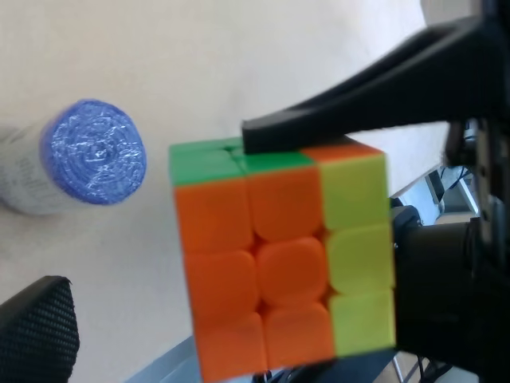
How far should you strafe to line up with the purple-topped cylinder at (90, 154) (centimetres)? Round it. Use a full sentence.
The left-right offset of the purple-topped cylinder at (90, 154) with respect to the end effector is 10 centimetres to the left.
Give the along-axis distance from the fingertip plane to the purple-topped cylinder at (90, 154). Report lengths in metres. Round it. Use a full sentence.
In the gripper's forward direction, the gap from the tips to the purple-topped cylinder at (90, 154) measures 0.18 metres.
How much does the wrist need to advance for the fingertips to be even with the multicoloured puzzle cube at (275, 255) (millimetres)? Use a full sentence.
Only counting the approach direction, the multicoloured puzzle cube at (275, 255) is forward of the fingertip plane by 18 millimetres.
